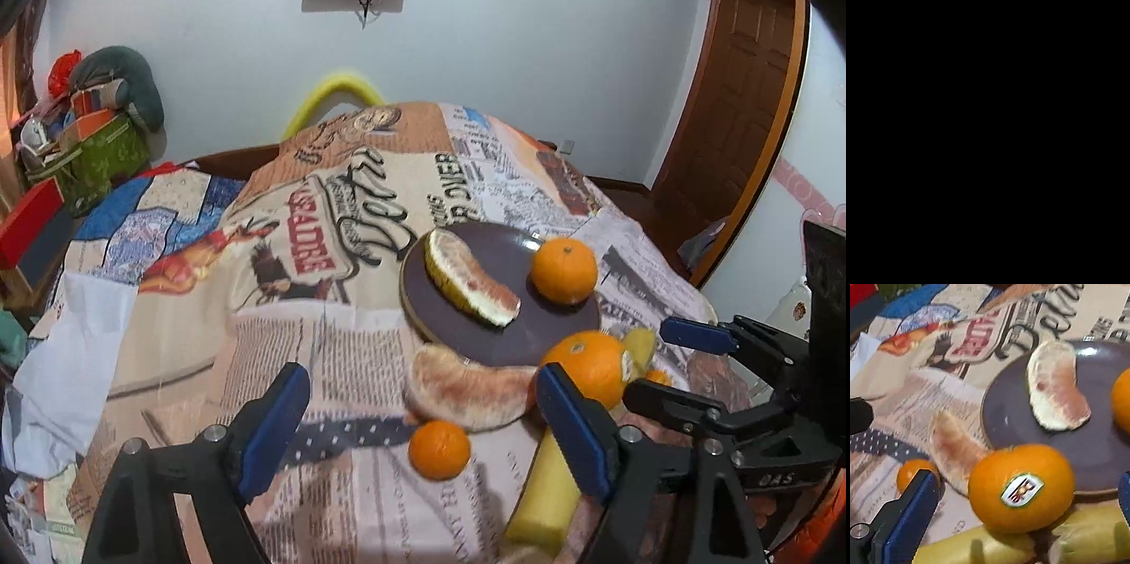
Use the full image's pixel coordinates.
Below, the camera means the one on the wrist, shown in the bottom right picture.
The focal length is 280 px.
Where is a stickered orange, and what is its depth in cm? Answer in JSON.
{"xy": [1021, 489], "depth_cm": 13.2}
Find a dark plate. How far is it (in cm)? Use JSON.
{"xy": [1094, 462], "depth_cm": 22.3}
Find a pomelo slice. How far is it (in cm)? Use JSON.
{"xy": [1055, 394], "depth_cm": 26.2}
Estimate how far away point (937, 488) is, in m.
0.112
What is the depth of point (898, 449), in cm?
25.2
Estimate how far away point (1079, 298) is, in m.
0.460
